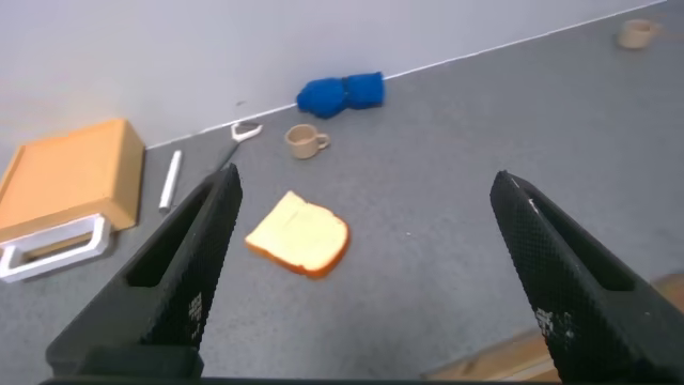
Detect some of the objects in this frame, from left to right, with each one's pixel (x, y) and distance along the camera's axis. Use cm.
- wooden box: [47, 183]; 55.4 cm
- white marker: [167, 195]; 59.0 cm
- beige cup: [304, 141]; 62.6 cm
- bread slice: [307, 239]; 48.7 cm
- blue cloth: [325, 97]; 66.4 cm
- beige cup: [635, 33]; 69.6 cm

